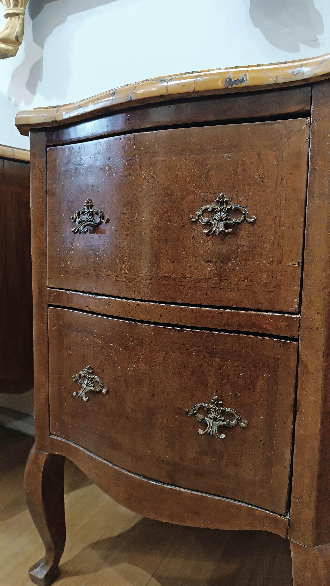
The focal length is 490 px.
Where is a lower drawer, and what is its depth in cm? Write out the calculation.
Location: (166, 396)
Opposite edges: (50, 357), (291, 443)
Size in pixels = √((291 − 50)² + (443 − 357)²) = 256 px
Actual size ≈ 45.0 cm
Distance from the camera = focal length × actual size ÷ size in pixels = 490 × 45.0 ÷ 256 = 86.1 cm
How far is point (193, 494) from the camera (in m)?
0.861
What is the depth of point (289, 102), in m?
0.738
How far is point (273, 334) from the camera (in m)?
0.786
